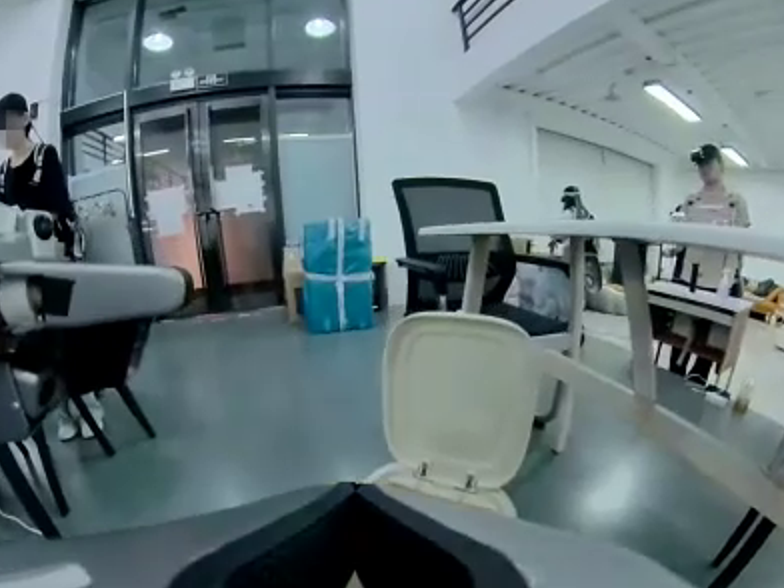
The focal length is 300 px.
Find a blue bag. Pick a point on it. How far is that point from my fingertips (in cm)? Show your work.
Where the fingertips would meet: at (336, 482), depth ≈ 10.7 cm
Blue bag: at (337, 247), depth ≈ 225.8 cm
Forward = object depth − fingertip depth = 225.8 − 10.7 = 215.1 cm
Right of the fingertips ≈ -13.1 cm
Down from the fingertips ≈ -76.4 cm
Straight-line distance = √(forward² + right² + down²) = √(215.1² + (-13.1)² + (-76.4)²) = 228.6 cm
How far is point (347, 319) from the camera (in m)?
2.480
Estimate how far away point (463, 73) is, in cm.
255.3
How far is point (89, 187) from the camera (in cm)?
264.4
